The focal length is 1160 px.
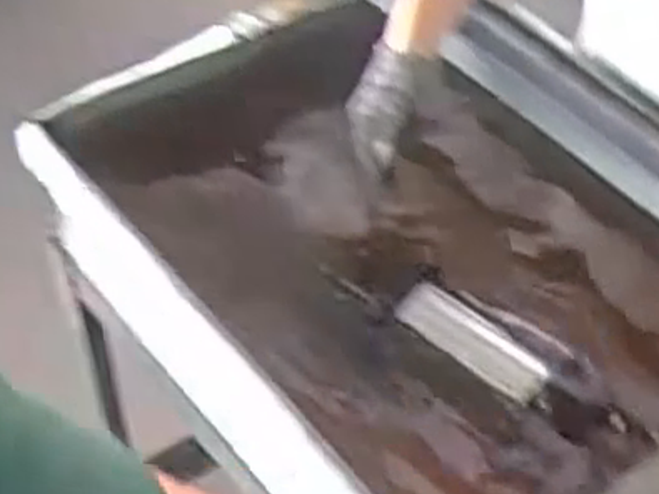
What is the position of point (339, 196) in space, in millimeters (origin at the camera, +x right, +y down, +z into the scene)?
(11, -55, 1259)

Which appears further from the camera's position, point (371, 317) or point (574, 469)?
point (371, 317)

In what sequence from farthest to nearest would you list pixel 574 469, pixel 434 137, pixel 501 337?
pixel 434 137 → pixel 501 337 → pixel 574 469

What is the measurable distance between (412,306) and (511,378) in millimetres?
127

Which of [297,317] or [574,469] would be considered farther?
[297,317]

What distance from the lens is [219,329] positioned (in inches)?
41.13

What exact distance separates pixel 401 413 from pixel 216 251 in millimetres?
274

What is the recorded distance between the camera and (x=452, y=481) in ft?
3.444

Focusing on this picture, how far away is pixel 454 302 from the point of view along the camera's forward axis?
1.192m

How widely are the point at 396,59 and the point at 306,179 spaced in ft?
0.600

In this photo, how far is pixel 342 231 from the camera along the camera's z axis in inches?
49.60

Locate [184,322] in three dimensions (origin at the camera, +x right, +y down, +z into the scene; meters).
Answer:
(-0.133, 0.070, 1.074)

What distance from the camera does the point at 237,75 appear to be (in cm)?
136.3

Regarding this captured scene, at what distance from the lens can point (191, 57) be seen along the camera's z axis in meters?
1.288

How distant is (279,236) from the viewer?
128.8 centimetres

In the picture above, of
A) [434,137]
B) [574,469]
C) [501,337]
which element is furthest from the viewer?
[434,137]

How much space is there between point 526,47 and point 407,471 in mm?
550

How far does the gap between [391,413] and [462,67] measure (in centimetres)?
40.7

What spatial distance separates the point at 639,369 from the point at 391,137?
0.350 meters

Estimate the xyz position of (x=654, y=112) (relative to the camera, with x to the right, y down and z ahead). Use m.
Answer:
(0.359, -0.149, 1.279)

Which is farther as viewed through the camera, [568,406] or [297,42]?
[297,42]

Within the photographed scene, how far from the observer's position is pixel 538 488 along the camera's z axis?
1.033 metres

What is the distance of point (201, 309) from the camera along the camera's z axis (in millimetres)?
1062
